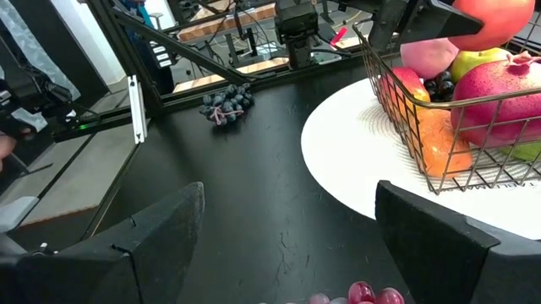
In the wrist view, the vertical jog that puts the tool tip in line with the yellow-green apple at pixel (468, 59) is 4.1 cm up.
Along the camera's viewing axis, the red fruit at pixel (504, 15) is 26.1 cm out.
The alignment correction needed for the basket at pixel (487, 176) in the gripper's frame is 21.9 cm right and 7.0 cm down.
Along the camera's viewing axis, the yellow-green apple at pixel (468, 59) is 36.5 cm out.
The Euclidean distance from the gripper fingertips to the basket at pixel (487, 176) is 28.1 cm.
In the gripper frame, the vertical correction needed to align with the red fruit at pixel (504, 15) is 8.5 cm up.
